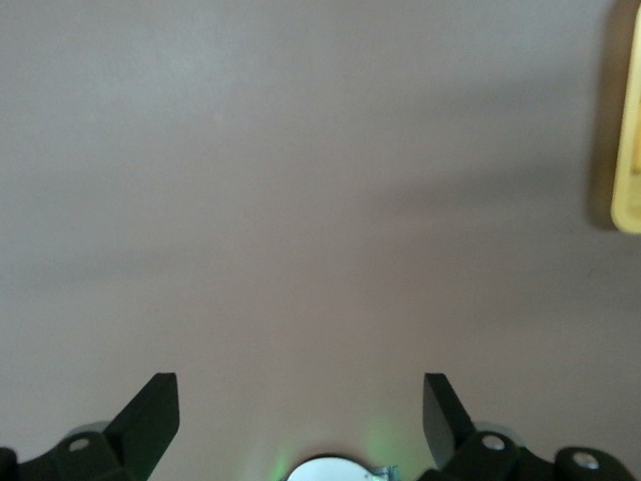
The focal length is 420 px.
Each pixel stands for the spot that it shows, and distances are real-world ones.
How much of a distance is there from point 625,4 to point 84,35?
0.56 metres

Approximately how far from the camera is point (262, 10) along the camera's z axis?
0.43 metres

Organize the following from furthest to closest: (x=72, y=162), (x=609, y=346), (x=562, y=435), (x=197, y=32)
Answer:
1. (x=562, y=435)
2. (x=609, y=346)
3. (x=72, y=162)
4. (x=197, y=32)

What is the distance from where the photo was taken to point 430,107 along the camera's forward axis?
454 mm

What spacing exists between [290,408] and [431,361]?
21.8 cm

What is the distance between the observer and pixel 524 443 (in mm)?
609

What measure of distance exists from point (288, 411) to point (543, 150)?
1.601 ft

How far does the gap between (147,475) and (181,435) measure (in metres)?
0.59

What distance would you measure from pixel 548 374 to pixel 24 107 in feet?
2.43

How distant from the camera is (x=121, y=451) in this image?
113 mm

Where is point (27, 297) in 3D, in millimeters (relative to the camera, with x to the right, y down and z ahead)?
(-403, 78, 575)

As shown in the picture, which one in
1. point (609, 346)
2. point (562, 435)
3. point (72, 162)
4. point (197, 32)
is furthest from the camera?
point (562, 435)

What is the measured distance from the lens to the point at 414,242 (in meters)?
0.51

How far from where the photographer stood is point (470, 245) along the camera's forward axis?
19.95 inches

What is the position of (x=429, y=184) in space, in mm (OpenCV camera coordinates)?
(127, -65, 484)

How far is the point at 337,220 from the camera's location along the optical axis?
507 millimetres

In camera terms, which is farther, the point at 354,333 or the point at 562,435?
the point at 562,435

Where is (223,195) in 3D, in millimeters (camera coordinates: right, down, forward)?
(-117, -54, 506)

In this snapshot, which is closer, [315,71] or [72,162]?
[315,71]

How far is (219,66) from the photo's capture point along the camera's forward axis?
0.45 m

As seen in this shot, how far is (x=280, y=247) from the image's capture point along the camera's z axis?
0.53 m

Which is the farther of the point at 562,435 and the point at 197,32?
the point at 562,435

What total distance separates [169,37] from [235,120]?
0.353 ft
